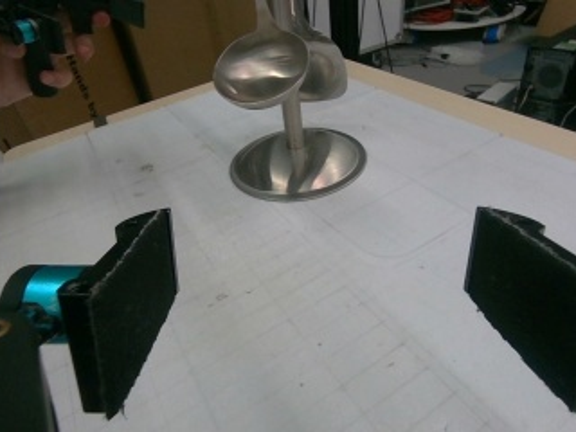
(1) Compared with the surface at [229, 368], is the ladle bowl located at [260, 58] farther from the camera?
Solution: Yes.
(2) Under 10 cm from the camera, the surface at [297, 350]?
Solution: No.
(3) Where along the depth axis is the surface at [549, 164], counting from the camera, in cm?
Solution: The depth is 36.8 cm.
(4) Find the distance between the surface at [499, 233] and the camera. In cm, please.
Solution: Its depth is about 8.8 cm.
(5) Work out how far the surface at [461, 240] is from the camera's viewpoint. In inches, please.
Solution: 12.0 in or so.
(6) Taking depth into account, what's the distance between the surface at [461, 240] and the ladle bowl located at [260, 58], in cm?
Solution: ~20.8 cm
